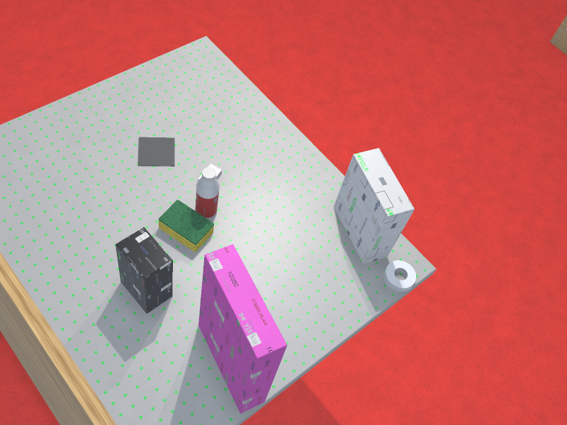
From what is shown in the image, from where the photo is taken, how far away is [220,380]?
130.3 centimetres

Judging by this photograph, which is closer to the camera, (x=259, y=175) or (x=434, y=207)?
(x=259, y=175)

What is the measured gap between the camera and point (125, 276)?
1331mm

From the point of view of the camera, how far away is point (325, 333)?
1391 mm

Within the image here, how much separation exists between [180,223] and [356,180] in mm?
402

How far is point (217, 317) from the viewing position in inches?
46.16

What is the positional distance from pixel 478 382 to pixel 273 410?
73.2 centimetres

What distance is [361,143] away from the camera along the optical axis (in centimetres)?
278.3

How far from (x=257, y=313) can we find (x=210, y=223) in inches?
17.14

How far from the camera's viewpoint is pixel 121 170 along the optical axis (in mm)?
1546

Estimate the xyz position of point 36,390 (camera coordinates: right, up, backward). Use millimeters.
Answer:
(-775, -559, -2027)

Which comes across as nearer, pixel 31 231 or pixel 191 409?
pixel 191 409

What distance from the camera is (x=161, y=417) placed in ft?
4.088

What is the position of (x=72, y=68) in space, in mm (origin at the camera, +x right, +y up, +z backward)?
(-908, 621, -2780)

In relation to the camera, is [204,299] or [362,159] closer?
[204,299]

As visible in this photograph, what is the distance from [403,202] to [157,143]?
634 millimetres

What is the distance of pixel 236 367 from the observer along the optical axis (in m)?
1.170
